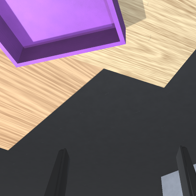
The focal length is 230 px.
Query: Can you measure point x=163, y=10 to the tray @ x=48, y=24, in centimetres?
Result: Just about 16.5 centimetres.
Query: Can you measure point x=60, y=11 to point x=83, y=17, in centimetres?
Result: Just about 3.3 centimetres.
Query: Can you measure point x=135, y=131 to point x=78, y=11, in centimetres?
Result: Just about 153.6 centimetres.
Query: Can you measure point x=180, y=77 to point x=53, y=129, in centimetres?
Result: Just about 104.6 centimetres.
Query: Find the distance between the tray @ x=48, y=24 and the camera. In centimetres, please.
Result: Maybe 34.6 centimetres.
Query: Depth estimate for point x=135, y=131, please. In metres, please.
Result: 1.779 metres from the camera.
